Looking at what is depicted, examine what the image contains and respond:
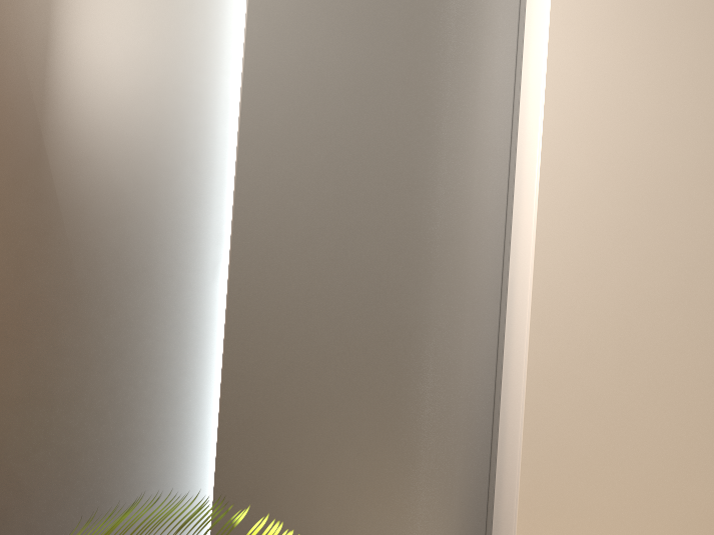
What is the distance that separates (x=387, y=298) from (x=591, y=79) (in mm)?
797

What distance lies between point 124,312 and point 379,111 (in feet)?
2.92

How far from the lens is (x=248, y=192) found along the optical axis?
7.65ft

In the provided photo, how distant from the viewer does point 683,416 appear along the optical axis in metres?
2.38

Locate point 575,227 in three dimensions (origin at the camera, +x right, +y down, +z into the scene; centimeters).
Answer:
(57, -11, 233)

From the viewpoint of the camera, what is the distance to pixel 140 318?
2.44m

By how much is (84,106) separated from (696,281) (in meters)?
1.71

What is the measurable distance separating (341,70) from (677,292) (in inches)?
42.2

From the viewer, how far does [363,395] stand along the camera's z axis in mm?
2440

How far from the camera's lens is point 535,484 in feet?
7.67

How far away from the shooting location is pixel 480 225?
252 centimetres

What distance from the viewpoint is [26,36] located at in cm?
239

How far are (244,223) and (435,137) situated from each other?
0.59m

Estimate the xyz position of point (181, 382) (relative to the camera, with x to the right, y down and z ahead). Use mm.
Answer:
(-484, 317, 2456)

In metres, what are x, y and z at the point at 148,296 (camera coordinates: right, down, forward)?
(-0.57, 0.08, 2.44)

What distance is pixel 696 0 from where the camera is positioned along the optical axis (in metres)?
2.35

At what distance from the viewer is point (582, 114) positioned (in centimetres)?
233

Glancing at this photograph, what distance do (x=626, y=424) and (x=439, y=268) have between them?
644mm
